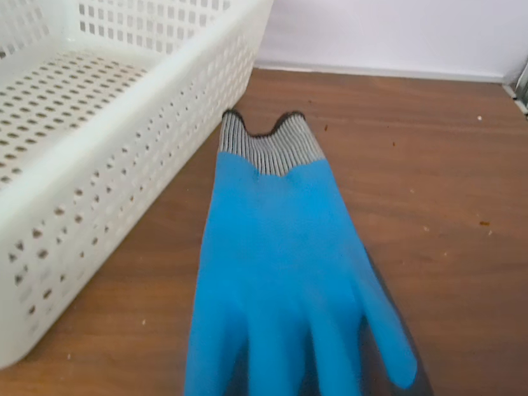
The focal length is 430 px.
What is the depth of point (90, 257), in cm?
21.9
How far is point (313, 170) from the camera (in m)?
0.272
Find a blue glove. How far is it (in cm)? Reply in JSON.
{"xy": [280, 262], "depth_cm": 21.6}
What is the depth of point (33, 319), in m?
0.192
